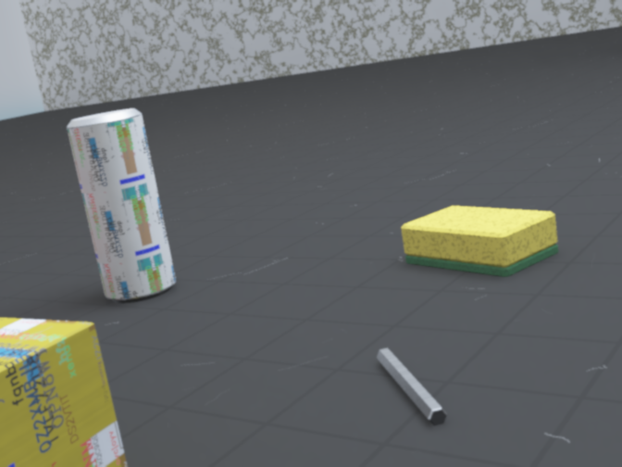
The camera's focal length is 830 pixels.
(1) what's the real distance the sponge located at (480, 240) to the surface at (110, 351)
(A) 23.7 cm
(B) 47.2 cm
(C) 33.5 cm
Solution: (A) 23.7 cm
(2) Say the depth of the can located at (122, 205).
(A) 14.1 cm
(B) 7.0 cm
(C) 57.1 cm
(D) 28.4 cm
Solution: (C) 57.1 cm
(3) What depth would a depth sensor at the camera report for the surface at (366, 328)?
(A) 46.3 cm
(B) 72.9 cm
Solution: (A) 46.3 cm
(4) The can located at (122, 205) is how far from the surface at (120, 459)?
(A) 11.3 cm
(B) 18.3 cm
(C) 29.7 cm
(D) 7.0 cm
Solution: (C) 29.7 cm
